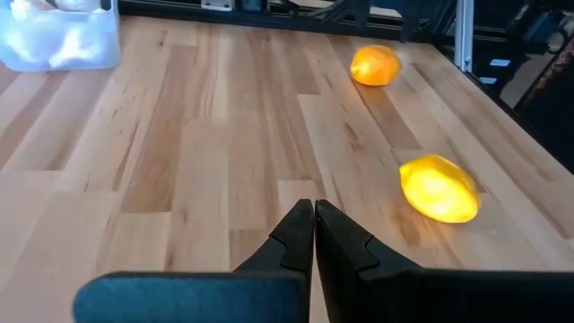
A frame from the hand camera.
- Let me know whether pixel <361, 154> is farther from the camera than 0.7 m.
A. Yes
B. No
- B
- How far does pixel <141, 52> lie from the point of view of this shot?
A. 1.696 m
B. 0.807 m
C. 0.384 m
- C
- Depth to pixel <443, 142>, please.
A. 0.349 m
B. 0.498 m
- A
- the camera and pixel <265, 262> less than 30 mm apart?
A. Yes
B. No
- B
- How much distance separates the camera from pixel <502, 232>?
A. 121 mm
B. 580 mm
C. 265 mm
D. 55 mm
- C
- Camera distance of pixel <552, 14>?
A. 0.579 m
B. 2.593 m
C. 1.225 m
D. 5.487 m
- A
